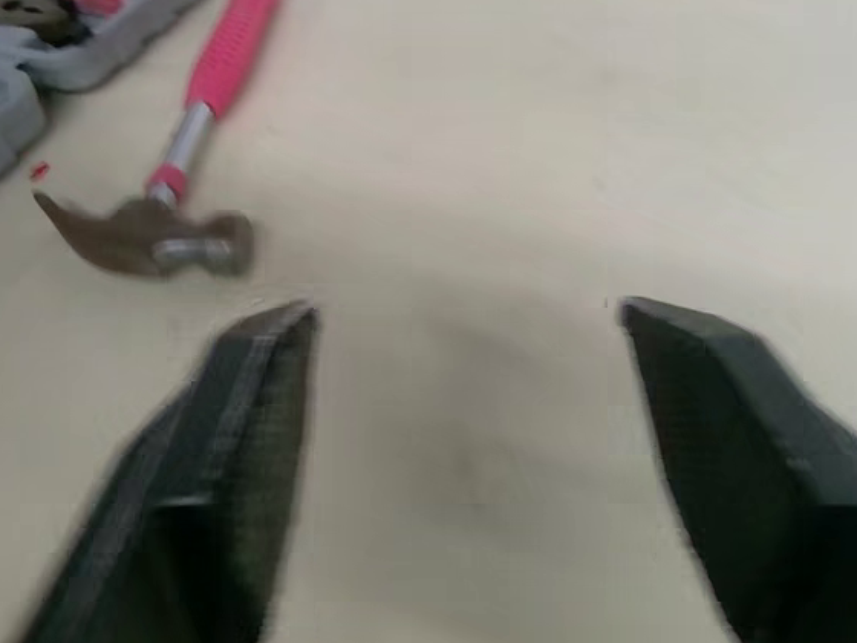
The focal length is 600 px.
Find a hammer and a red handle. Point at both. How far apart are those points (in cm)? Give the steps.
Hammer: pixel (144, 238), depth ≈ 18.2 cm
Red handle: pixel (222, 69), depth ≈ 23.1 cm
Gap in the image plane ≈ 7.0 cm
Depth gap = 23.1 − 18.2 = 4.9 cm
Distance = √(gap in the image plane² + depth gap²) = √(7.0² + 4.9²) = 8.5 cm
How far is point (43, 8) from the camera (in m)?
0.253
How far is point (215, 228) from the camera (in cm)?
18.3
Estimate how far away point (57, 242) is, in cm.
19.2
